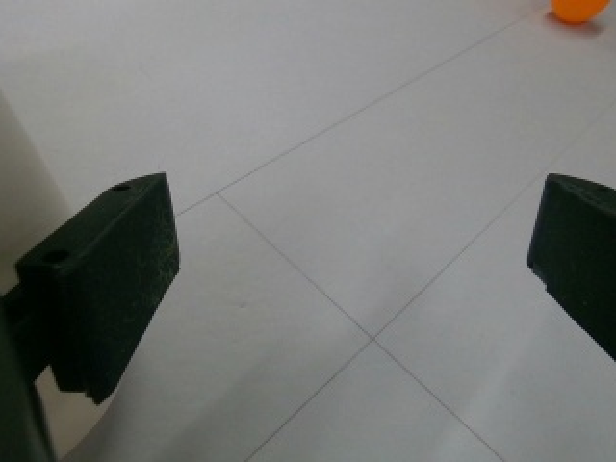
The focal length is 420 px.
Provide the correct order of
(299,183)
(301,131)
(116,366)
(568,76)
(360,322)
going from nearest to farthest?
(116,366), (360,322), (299,183), (301,131), (568,76)

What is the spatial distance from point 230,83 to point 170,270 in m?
0.17

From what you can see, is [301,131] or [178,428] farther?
[301,131]

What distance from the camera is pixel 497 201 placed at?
18.5cm

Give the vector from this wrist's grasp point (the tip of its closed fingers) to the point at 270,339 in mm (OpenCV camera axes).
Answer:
(-22, 41, 34)

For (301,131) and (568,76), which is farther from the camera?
(568,76)

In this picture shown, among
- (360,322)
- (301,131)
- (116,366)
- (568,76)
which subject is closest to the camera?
(116,366)

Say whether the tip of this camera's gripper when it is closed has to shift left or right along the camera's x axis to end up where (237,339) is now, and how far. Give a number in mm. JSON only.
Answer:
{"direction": "left", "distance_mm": 33}

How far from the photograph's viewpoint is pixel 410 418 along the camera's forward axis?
4.97 inches

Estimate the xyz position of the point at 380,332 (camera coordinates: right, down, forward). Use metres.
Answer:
(0.025, 0.035, 0.144)

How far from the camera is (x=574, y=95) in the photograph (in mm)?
241

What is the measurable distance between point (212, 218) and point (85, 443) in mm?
88

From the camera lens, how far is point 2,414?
46 millimetres

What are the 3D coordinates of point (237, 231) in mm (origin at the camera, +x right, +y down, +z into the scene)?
(-28, 0, 170)

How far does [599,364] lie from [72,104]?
0.26m

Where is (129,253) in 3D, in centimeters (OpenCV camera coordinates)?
(-3.3, 0.4, 7.9)

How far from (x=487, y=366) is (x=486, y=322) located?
1.7 cm

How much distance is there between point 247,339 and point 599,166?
0.19 metres

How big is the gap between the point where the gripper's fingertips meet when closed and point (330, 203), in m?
0.07

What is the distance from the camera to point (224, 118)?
0.22 m

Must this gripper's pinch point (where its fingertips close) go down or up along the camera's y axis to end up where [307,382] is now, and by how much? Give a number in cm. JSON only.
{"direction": "down", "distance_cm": 5.3}

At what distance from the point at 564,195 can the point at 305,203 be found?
0.11 meters

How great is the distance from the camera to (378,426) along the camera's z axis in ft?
0.41

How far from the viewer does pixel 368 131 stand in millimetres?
212

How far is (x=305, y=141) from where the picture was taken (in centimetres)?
20.6

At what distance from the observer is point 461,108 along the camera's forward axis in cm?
22.8

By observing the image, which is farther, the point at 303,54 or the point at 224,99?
the point at 303,54
